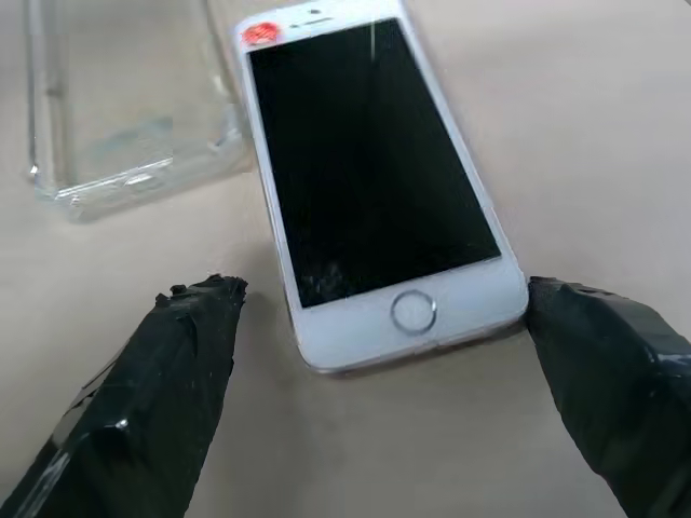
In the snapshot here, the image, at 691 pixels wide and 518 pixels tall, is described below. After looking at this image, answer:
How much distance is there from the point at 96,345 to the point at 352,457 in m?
0.066

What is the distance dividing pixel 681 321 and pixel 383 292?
0.067 m

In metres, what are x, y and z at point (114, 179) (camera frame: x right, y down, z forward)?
(-0.063, -0.022, 0.118)

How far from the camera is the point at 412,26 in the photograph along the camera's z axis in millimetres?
135

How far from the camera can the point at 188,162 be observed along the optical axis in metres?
0.119

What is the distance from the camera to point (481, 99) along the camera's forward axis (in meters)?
0.122

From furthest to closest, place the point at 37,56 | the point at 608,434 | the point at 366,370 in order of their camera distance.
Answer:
the point at 37,56
the point at 366,370
the point at 608,434

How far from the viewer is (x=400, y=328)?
91mm

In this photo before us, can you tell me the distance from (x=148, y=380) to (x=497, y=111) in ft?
0.364

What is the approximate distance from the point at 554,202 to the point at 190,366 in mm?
94

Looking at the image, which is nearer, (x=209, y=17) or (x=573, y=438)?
(x=573, y=438)

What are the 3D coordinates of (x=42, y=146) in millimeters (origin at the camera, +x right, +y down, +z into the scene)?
(-88, -33, 125)

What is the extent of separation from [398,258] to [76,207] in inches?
3.51

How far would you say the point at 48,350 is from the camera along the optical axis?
10.1cm

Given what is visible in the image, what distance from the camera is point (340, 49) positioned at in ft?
0.417

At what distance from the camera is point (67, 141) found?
124 mm

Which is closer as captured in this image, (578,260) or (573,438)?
(573,438)

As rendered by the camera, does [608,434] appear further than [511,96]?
No

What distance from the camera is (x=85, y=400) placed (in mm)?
58

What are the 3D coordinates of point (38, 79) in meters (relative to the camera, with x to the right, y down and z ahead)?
(-0.098, -0.058, 0.136)

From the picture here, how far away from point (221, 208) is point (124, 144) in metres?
0.037

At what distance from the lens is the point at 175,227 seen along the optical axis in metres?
0.112

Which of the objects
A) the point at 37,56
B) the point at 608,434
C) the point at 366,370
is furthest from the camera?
the point at 37,56
